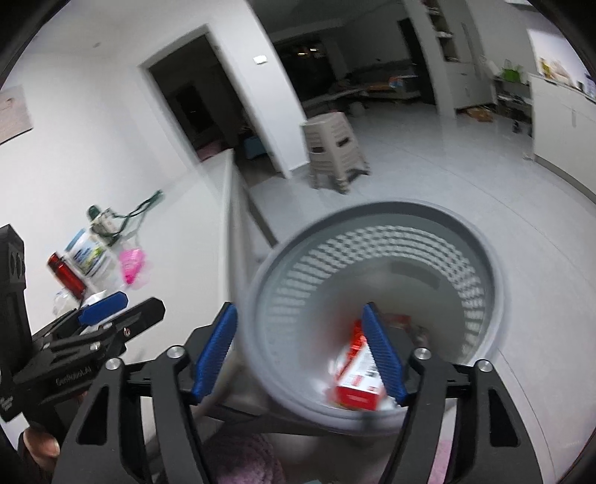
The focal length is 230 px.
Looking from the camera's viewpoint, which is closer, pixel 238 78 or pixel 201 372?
pixel 201 372

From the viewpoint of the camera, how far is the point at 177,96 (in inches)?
152.72

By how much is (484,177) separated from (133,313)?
6.515ft

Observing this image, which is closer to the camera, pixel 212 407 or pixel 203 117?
pixel 212 407

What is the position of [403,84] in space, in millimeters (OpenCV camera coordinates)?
(1876, -3067, 2963)

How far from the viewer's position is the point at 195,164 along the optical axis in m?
2.131

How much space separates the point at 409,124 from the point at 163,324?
3359mm

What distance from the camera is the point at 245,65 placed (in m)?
1.565

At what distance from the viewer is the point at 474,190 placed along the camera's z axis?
47.15 inches

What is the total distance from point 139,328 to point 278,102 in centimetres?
232.4

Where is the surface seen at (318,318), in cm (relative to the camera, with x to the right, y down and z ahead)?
(3.1, 10.1, 35.0)

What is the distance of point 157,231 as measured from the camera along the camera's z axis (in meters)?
0.513

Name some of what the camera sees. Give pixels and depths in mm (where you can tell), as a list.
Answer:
- round tub (84, 253)
- red bottle (67, 277)
- grey perforated basket (484, 268): 162 mm

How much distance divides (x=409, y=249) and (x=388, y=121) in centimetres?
340.3

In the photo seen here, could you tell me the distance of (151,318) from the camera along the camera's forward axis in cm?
13.1

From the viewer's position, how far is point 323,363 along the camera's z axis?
0.338m

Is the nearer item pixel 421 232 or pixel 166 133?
pixel 421 232

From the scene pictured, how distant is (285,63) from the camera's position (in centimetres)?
478.8
